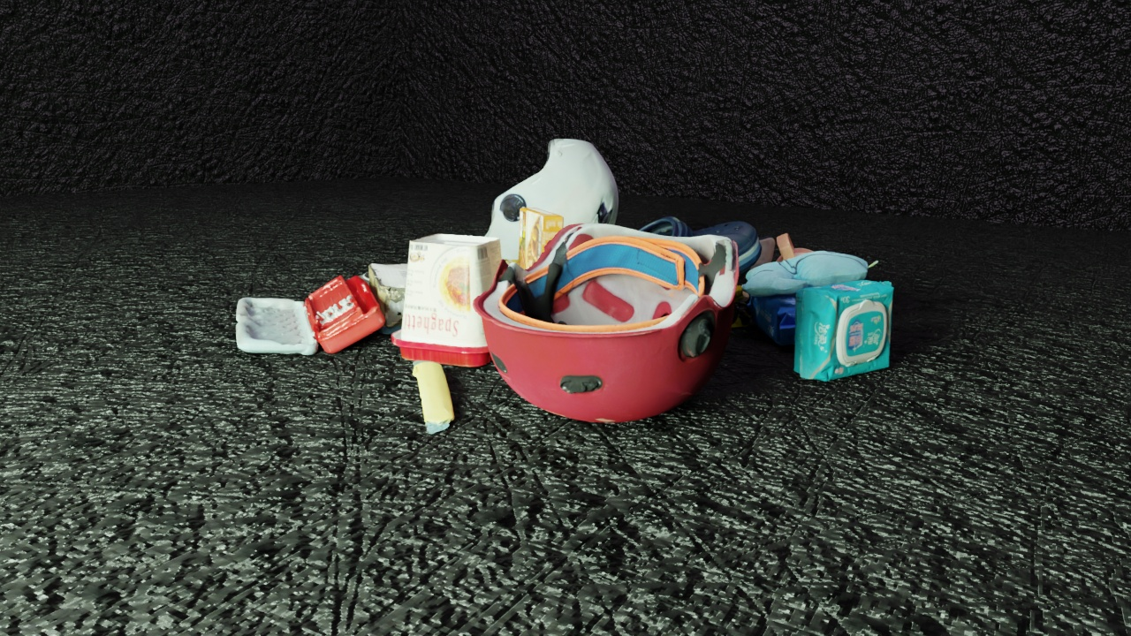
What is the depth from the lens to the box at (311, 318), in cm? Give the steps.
Edges: (235, 338), (379, 304)
Actual size parallel to the image plane ≈ 16.8 cm
Size in the image = √((379 − 235)² + (338 − 304)²) = 148 px
Focal length ≈ 810 px
Depth = focal length × actual size / size in the image = 810 × 16.8 / 148 = 91.9 cm
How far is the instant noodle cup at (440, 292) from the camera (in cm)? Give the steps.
Edges: (454, 234), (439, 363)
Actual size parallel to the image plane ≈ 13.8 cm
Size in the image = √((454 − 439)² + (363 − 234)²) = 130 px
Depth = focal length × actual size / size in the image = 810 × 13.8 / 130 = 86.0 cm
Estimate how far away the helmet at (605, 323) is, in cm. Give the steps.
Edges: (476, 311), (733, 311)
Actual size parallel to the image plane ≈ 21.8 cm
Size in the image = 733 − 476 = 257 px
Depth = focal length × actual size / size in the image = 810 × 21.8 / 257 = 68.7 cm
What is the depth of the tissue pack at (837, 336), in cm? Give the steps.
Edges: (843, 283), (843, 377)
Actual size parallel to the image plane ≈ 9.9 cm
Size in the image = 377 − 283 = 94 px
Depth = focal length × actual size / size in the image = 810 × 9.9 / 94 = 85.3 cm
